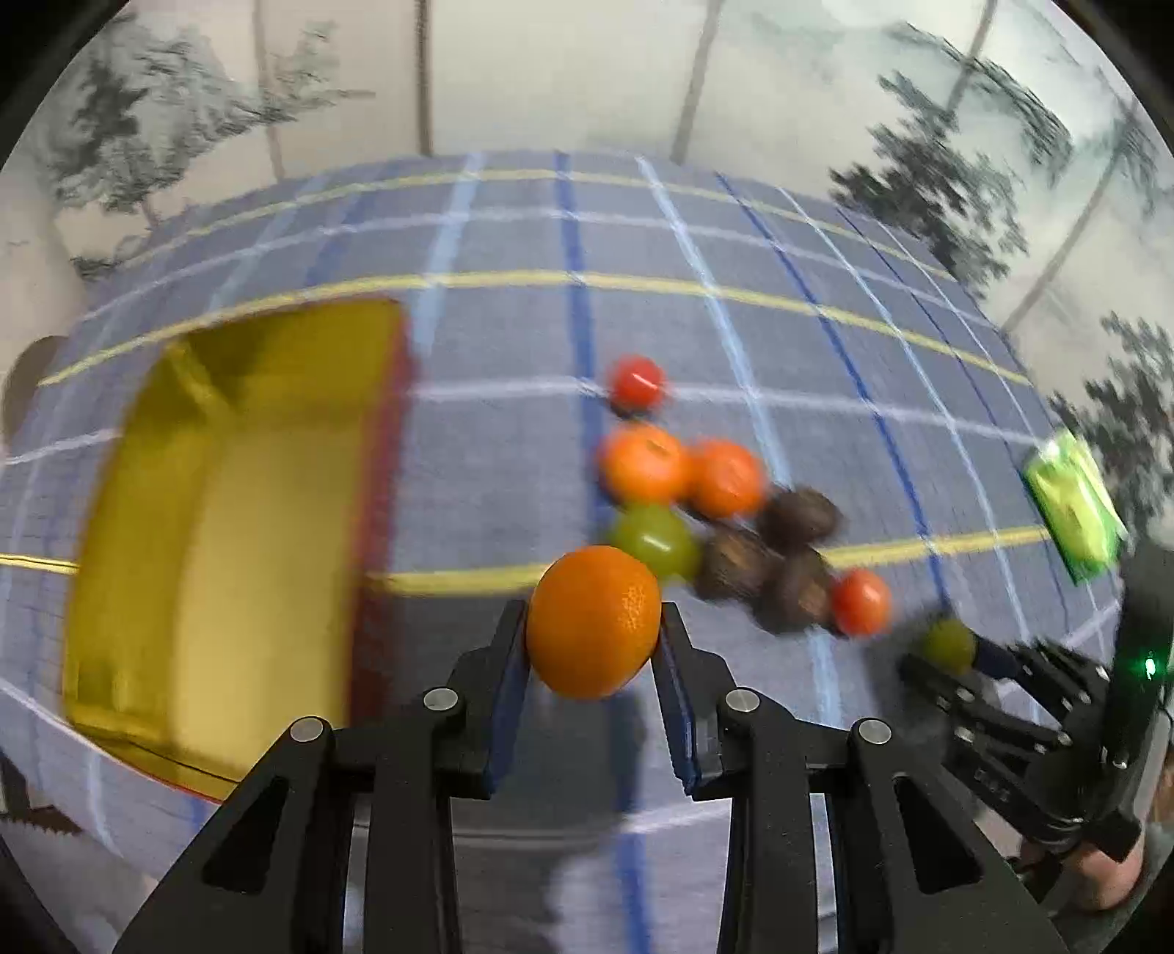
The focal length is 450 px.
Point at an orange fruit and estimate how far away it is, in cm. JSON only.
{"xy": [593, 621], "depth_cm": 9.8}
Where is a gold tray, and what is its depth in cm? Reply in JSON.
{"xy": [213, 601], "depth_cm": 16.0}
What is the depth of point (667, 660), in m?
0.09
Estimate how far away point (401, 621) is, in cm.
17.4
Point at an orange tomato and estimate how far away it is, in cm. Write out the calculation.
Pixel: (727, 475)
Opposite edges: (726, 518), (730, 442)
Apparent span = sqrt((730 - 726)^2 + (518 - 442)^2) = 76 px
True span: about 3.6 cm
Distance = focal length * true span / apparent span = 450 * 3.6 / 76 = 21.3 cm
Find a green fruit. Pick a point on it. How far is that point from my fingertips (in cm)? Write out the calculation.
Where the fingertips would meet: pixel (588, 614), depth: about 13.1 cm
Green fruit: pixel (654, 534), depth: about 17.2 cm
Forward = object depth - fingertip depth = 17.2 - 13.1 = 4.1 cm
Right of the fingertips: about 2.5 cm
Down from the fingertips: about -2.0 cm
Distance = sqrt(forward^2 + right^2 + down^2) = sqrt(4.1^2 + 2.5^2 + (-2.0)^2) = 5.2 cm
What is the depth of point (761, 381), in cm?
27.0
